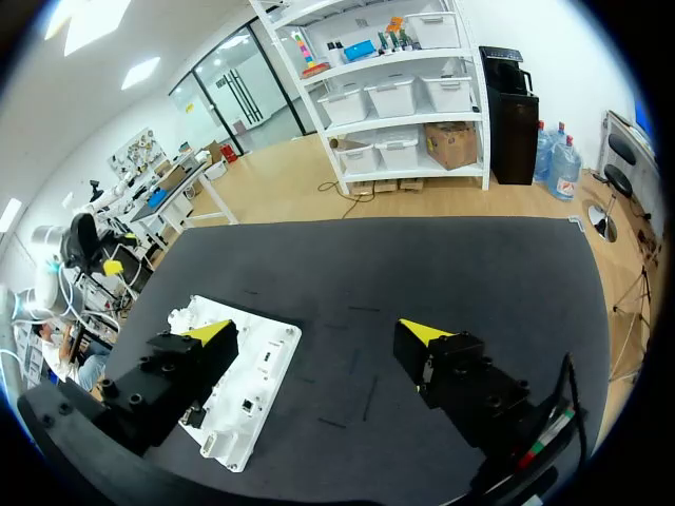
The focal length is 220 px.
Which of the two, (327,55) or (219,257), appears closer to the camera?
(219,257)

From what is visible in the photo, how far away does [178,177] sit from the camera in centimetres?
160.4

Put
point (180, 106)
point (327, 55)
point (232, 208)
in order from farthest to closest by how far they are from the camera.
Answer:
point (180, 106) > point (232, 208) > point (327, 55)

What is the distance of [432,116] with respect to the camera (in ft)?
3.374

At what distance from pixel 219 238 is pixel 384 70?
1.599m

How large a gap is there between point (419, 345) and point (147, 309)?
2.465 ft

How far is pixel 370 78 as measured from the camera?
4.249ft

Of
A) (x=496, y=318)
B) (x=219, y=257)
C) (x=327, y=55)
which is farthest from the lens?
(x=327, y=55)

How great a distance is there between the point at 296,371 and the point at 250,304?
0.536 ft

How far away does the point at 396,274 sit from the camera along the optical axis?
1.006 feet

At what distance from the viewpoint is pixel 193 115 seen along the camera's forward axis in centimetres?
302.8

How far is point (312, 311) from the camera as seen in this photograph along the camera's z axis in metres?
0.321

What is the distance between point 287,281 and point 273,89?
10.637ft

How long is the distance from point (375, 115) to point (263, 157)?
2302 millimetres

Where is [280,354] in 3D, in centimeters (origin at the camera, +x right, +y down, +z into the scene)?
(-6.3, 14.8, 27.8)

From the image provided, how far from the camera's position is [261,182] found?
2.460 meters

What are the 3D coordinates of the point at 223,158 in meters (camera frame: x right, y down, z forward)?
(-1.847, -1.596, 3.500)

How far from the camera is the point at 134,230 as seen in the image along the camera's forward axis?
2.446 m

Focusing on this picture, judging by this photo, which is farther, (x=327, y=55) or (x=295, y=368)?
(x=327, y=55)

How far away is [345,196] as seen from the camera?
1683 mm

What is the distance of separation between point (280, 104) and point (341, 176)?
6.758ft

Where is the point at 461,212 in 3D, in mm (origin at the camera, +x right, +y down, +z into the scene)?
(822, -211, 1165)
